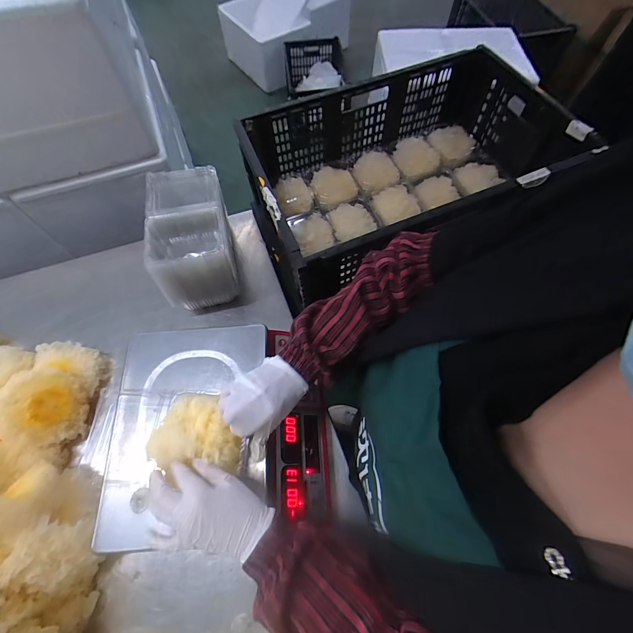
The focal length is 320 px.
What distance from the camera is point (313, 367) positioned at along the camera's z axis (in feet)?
1.393

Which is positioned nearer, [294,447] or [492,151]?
[294,447]

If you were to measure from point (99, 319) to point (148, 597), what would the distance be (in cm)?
50.6

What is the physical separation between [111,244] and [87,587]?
942 mm

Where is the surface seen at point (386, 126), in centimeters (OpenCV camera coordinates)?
(17.8, -48.0, 82.2)

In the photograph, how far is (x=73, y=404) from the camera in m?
0.540

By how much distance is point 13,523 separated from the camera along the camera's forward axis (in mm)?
409

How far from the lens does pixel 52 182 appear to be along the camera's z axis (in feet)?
2.821

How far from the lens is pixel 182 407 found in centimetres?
41.8

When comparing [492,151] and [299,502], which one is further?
[492,151]

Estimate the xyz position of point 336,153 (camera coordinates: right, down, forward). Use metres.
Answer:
(0.051, -0.414, 0.825)

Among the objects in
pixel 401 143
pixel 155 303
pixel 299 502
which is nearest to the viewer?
pixel 299 502

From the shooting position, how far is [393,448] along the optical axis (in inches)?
11.32

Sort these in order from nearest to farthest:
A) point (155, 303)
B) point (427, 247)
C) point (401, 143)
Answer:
point (427, 247) < point (155, 303) < point (401, 143)

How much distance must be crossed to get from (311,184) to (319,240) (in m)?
0.196

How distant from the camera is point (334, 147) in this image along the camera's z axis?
0.813 meters

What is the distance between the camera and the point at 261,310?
26.46 inches

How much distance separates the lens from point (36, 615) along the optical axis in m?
0.409

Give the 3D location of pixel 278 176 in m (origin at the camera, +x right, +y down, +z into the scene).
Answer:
(-0.095, -0.349, 0.812)

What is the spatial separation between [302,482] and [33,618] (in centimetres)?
36.5

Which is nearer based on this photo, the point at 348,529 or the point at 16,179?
the point at 348,529

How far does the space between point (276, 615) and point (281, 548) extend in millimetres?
49

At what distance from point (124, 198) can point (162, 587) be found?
95.2 cm
